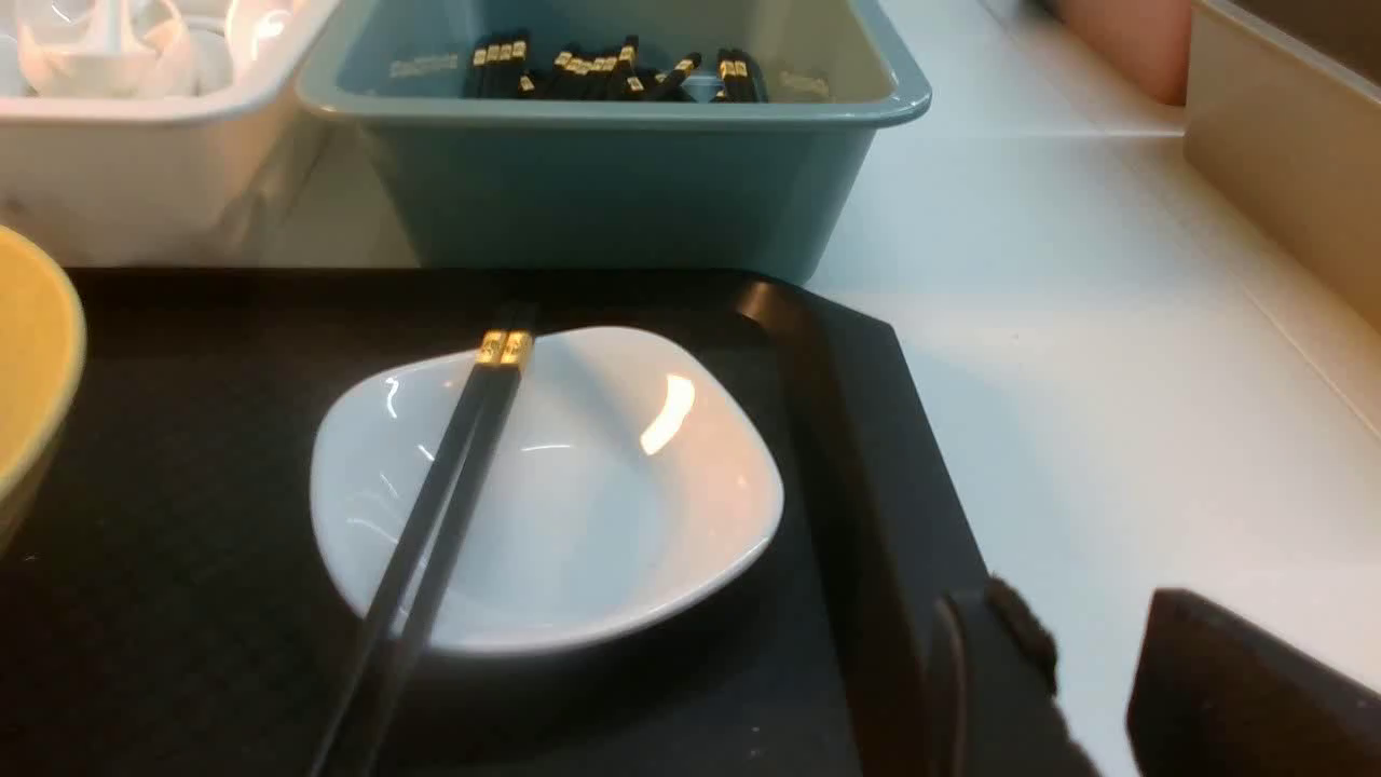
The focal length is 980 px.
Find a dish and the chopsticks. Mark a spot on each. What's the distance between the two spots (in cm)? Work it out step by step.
Dish: pixel (625, 507), depth: about 31.0 cm
Chopsticks: pixel (454, 475), depth: about 28.4 cm
Gap across the image: about 4.9 cm
Depth gap = 31.0 - 28.4 = 2.6 cm
Straight-line distance = sqrt(gap across the image^2 + depth gap^2) = sqrt(4.9^2 + 2.6^2) = 5.5 cm
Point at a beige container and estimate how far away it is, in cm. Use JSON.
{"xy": [1295, 131], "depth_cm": 43.8}
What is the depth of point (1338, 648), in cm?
28.6
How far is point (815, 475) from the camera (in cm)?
31.8
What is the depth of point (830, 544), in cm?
29.5
